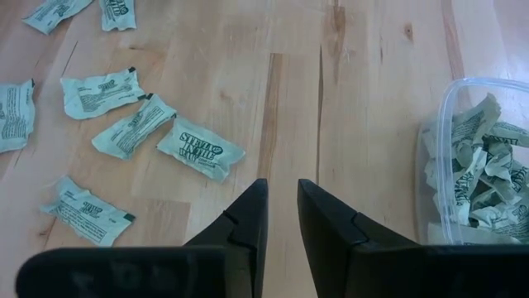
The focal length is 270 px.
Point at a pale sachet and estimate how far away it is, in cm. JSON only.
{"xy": [192, 143], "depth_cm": 19.6}
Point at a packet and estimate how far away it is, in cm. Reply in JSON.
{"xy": [116, 141], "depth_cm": 19.5}
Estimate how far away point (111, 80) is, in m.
0.212
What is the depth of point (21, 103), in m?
0.199
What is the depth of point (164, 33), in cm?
23.5
